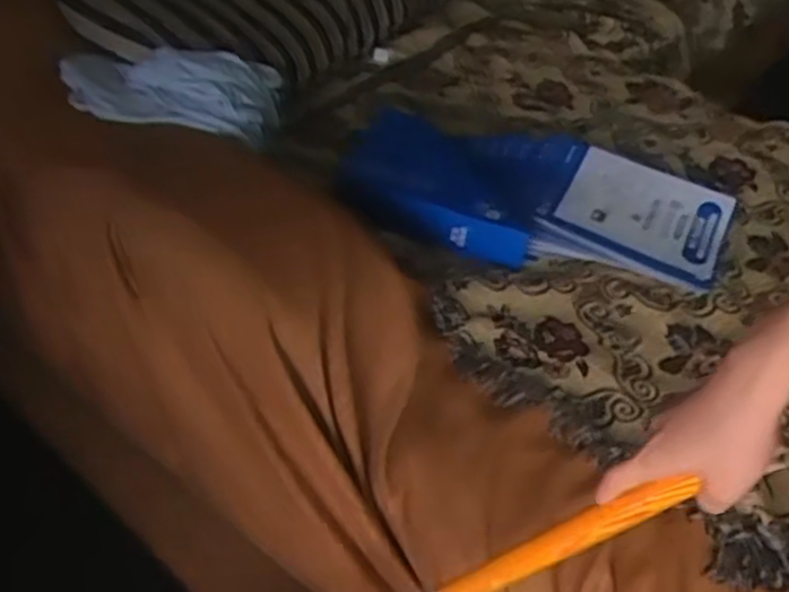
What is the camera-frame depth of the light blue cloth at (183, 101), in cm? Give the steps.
Opposite edges: (59, 67), (278, 106)
Physical size across the view: about 32.0 cm
Apparent size = sqrt((278 - 59)^2 + (106 - 67)^2) = 222 px
Focal length: about 840 px
Depth = focal length * physical size / apparent size = 840 * 32.0 / 222 = 121.1 cm
